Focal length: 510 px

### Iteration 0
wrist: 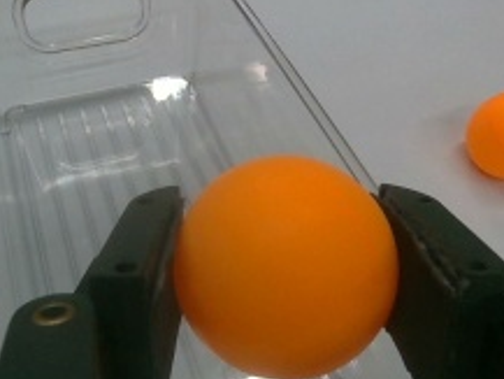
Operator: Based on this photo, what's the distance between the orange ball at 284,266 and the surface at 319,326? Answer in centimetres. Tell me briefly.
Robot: Close to 1.3 cm.

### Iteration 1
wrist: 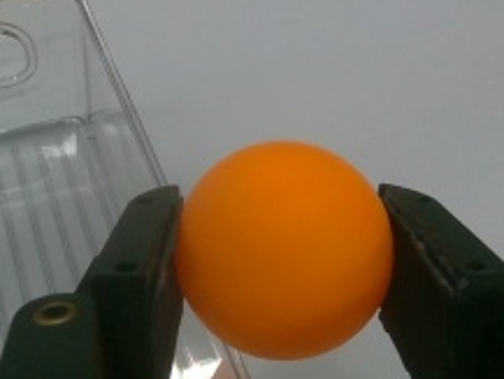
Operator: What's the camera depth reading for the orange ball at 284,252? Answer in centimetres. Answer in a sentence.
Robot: Its depth is about 6.9 cm.
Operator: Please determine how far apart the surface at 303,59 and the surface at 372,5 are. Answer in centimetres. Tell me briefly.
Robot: Straight line: 8.1 cm.
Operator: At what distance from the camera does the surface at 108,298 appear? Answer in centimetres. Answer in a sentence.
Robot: That's 7.1 cm.
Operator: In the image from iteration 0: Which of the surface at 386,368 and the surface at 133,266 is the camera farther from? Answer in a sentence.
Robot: The surface at 386,368 is further.
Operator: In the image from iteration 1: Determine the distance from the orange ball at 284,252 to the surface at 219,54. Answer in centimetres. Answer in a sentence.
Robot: My estimate is 23.9 cm.

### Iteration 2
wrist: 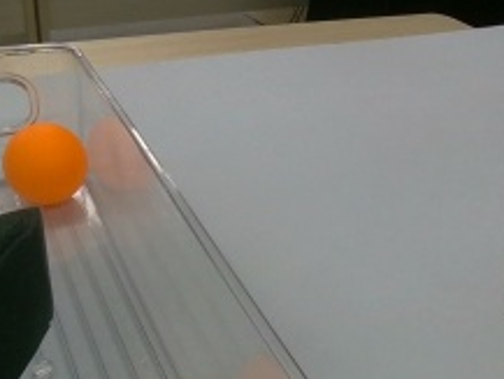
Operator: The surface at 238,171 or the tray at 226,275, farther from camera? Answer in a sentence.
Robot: The surface at 238,171 is further away.
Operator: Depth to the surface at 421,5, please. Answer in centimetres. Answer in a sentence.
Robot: It's about 137.1 cm away.
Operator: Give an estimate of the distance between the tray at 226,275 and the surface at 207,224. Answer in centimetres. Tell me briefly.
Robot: Roughly 12.6 cm.
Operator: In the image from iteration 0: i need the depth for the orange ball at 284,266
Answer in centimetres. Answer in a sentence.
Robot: It's roughly 7.0 cm from the lens.
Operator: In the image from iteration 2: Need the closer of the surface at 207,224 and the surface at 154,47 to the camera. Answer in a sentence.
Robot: The surface at 207,224 is in front.
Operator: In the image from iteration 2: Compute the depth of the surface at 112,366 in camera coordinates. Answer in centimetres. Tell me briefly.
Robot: Close to 19.5 cm.
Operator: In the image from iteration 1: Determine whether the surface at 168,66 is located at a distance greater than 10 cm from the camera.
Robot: Yes.
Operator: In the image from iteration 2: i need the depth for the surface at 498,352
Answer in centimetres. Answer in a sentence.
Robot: It's about 23.2 cm away.
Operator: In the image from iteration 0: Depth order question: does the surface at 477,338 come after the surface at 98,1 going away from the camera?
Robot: No.
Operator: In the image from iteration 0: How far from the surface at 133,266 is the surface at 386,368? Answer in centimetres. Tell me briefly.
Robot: Roughly 13.6 cm in a straight line.
